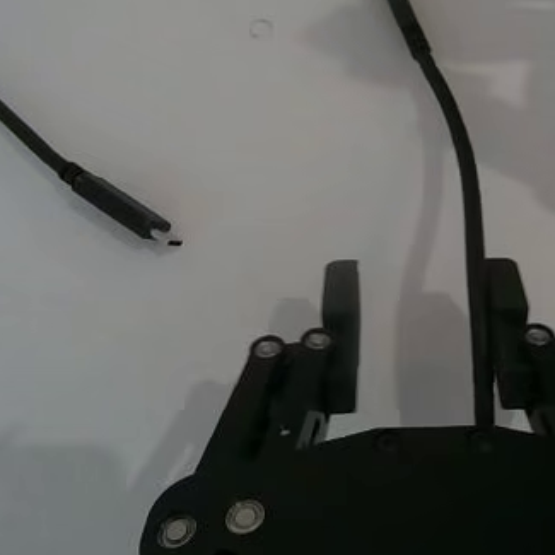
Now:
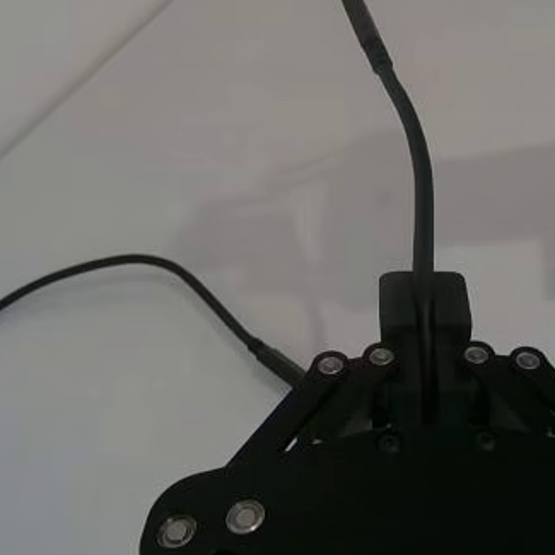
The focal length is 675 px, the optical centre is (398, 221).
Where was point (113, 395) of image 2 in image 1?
out of view
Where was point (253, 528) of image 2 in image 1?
on the gripper
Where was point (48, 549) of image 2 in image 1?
out of view
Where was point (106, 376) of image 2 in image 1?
out of view
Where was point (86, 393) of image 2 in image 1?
out of view
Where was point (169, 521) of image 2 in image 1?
on the gripper
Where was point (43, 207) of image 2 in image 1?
out of view
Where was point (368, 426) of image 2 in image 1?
on the gripper
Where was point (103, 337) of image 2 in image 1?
out of view
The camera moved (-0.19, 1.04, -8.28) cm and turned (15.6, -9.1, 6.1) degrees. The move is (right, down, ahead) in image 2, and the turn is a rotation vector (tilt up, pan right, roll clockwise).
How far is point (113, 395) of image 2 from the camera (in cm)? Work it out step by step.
In image 1: out of view, so can't triangulate
Estimated depth ~ 27.2 cm
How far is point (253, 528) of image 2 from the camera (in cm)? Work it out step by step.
In image 1: it moves with the camera, so can't triangulate
Estimated depth ~ 9.8 cm
